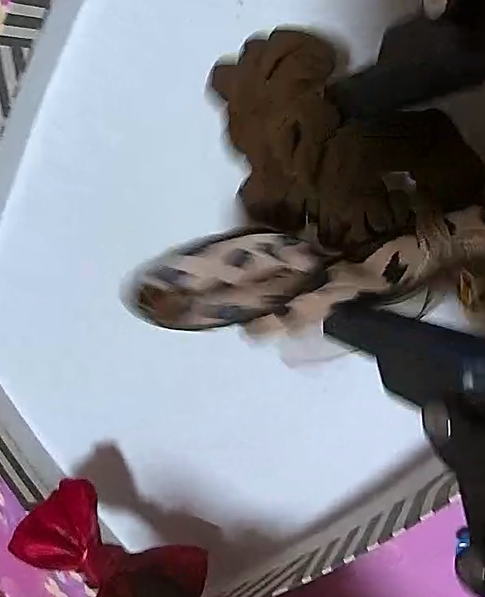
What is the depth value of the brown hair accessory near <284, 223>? 135 mm
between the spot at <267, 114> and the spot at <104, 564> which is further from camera The spot at <104, 564>
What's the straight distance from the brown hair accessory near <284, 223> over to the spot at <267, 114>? 30 mm
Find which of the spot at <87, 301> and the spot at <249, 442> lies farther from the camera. The spot at <87, 301>
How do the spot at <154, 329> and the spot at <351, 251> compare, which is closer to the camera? The spot at <351, 251>
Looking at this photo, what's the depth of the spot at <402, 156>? 112 mm
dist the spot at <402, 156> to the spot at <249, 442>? 132 mm
